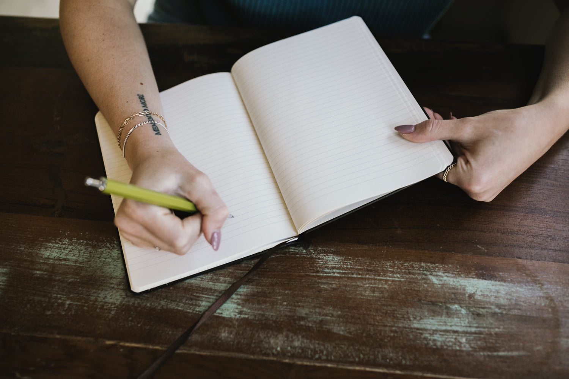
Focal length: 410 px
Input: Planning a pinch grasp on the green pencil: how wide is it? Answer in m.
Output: 0.008 m
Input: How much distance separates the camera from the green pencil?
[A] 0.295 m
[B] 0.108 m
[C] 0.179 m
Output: A
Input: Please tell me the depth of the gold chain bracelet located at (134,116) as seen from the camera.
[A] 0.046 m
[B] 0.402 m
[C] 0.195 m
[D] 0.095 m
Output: B
